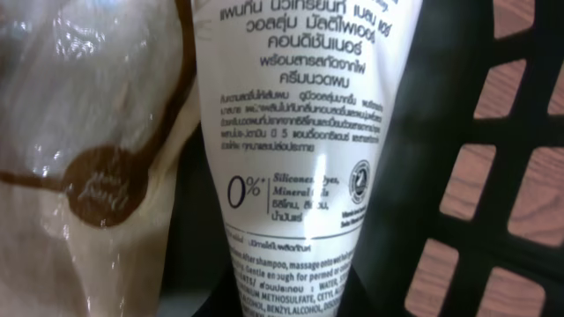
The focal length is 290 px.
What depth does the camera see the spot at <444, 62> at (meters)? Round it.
0.11 m.
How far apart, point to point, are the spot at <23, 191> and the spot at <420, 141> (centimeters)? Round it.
13 cm.
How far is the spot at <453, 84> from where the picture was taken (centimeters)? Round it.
11 cm.
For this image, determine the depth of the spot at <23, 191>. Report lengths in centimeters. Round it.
8 cm.
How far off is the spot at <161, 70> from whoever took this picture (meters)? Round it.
0.09 m.
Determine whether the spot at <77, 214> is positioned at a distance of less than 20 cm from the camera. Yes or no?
Yes.
